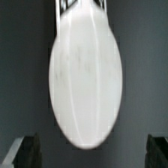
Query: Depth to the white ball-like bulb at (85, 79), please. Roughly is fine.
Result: Roughly 79mm.
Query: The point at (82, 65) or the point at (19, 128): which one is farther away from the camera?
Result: The point at (19, 128).
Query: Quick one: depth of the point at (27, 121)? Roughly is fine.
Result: Roughly 126mm.
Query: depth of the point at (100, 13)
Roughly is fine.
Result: Roughly 89mm.
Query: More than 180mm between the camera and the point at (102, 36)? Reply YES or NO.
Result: NO.
